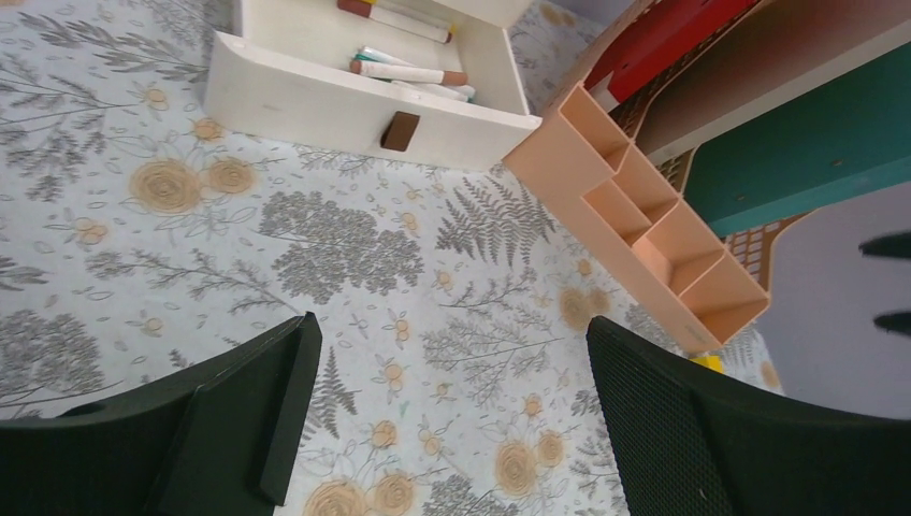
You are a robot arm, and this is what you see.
Query: With pixel x increasing to the right, is the drawer at [286, 94]'s x-coordinate minus the image centre's x positive or negative?
Result: Negative.
Query: If only the right half of the picture were kept, would the part of the drawer at [286, 94] be cropped out?
Result: Yes.
